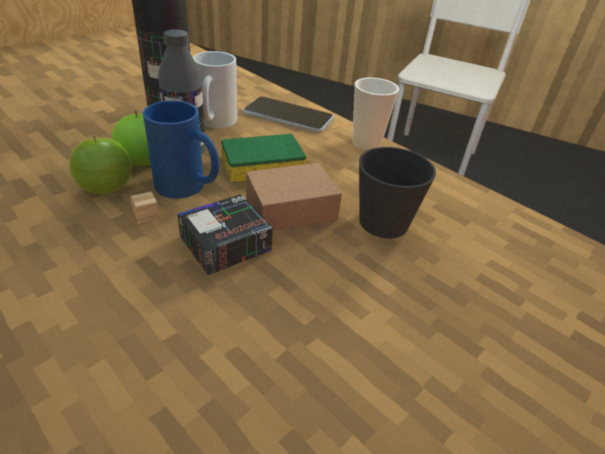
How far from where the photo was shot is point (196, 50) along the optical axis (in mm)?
1038

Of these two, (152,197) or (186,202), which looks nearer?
(152,197)

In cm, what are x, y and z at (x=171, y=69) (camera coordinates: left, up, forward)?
(17.2, 20.5, 59.6)

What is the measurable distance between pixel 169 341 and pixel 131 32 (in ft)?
3.08

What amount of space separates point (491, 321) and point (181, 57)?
1.612 ft

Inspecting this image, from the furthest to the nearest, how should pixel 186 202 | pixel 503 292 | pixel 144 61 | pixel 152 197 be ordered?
pixel 144 61
pixel 186 202
pixel 152 197
pixel 503 292

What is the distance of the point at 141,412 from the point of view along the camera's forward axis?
0.37 m

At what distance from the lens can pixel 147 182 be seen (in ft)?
2.03

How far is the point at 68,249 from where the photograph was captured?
50.7 cm

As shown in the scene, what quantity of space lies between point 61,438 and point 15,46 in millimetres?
935

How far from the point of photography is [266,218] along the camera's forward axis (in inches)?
21.31

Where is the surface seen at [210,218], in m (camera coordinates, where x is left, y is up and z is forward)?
(0.103, 0.010, 0.512)

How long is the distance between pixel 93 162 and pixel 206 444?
358mm

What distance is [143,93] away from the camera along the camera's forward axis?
2.748 ft

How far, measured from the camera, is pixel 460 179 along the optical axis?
0.68 m

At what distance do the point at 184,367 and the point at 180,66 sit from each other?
1.279 ft

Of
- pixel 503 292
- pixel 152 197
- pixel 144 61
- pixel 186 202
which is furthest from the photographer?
pixel 144 61

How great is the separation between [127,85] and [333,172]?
45.7 cm

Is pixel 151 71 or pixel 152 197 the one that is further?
pixel 151 71

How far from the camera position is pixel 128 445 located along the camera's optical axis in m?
0.35

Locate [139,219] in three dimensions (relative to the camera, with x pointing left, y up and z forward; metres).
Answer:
(0.195, 0.010, 0.545)

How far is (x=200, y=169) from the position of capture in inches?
23.53
